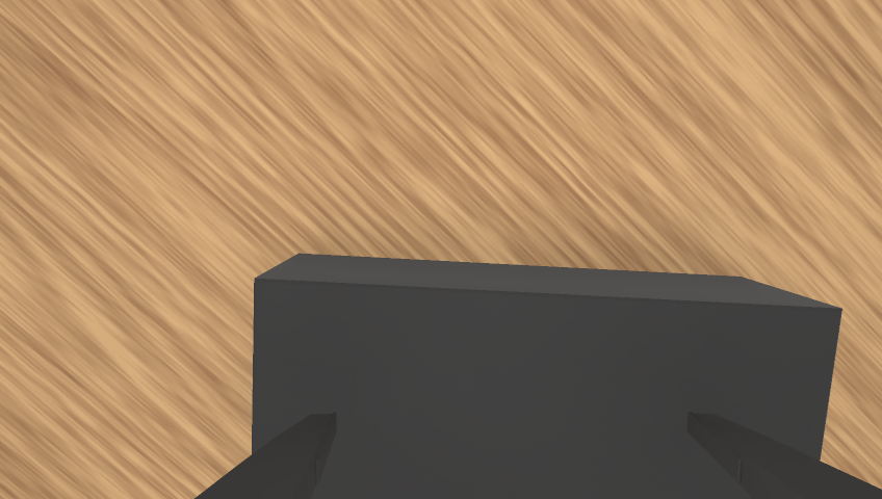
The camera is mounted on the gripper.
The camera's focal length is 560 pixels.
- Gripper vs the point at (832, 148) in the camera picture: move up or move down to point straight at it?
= up
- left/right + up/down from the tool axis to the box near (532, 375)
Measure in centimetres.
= right: 0.6 / up: 1.0
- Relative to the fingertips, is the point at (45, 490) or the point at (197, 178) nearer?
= point at (197, 178)
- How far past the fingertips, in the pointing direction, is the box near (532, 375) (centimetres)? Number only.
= 0.7
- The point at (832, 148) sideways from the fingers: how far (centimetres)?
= right: 12.3
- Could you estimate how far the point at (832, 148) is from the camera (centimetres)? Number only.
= 20.1
